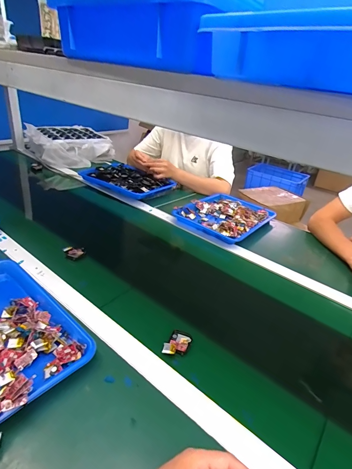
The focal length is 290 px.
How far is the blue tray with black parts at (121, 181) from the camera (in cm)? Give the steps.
Edges: (78, 173), (176, 186)
Real size ≈ 39.2 cm
Apparent size = √((176 - 78)² + (186 - 173)²) = 99 px
Distance from the camera = focal length × real size / apparent size = 290 × 39.2 / 99 = 114.8 cm
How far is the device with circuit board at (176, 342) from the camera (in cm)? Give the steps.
Edges: (178, 330), (169, 355)
Real size ≈ 4.6 cm
Apparent size = √((178 - 169)² + (355 - 330)²) = 27 px
Distance from the camera = focal length × real size / apparent size = 290 × 4.6 / 27 = 49.4 cm
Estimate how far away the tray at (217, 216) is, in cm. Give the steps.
Edges: (172, 211), (275, 216)
Real size ≈ 35.4 cm
Apparent size = √((275 - 172)² + (216 - 211)²) = 103 px
Distance from the camera = focal length × real size / apparent size = 290 × 35.4 / 103 = 99.7 cm
